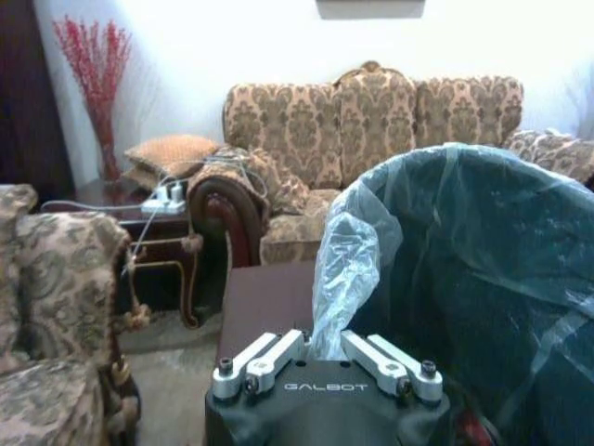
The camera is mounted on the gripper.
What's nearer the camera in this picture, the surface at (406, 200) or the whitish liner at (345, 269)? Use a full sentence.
In this photo, of the surface at (406, 200) and the whitish liner at (345, 269), the one closer to the camera is the whitish liner at (345, 269).
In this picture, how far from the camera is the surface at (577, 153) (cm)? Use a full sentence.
Measured from the camera, the surface at (577, 153) is 161.7 centimetres away.
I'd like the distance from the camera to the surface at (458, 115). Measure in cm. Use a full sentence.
The distance between the lens and the surface at (458, 115) is 200.9 centimetres.
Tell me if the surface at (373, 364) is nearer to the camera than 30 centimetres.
yes
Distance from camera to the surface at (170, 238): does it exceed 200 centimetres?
no
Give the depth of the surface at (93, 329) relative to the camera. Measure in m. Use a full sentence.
The z-distance from the camera to the surface at (93, 329) is 0.861 metres.
